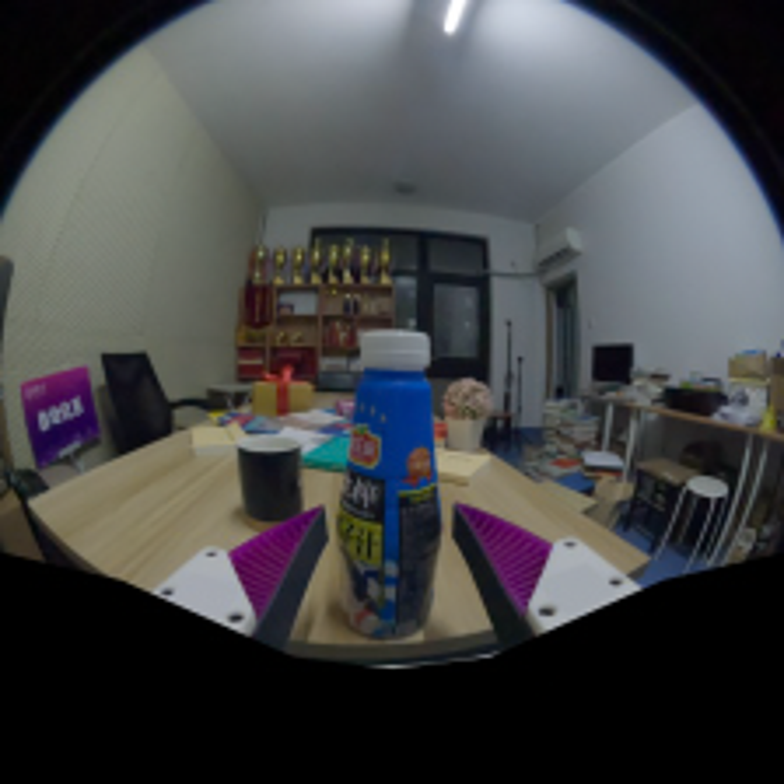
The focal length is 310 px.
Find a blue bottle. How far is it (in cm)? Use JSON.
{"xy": [390, 491], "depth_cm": 15.2}
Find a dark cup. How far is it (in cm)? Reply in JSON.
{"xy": [271, 474], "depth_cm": 30.6}
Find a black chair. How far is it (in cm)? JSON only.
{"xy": [141, 393], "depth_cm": 130.7}
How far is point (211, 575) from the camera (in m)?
0.072
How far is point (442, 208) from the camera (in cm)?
357.8
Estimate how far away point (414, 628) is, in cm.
16.6
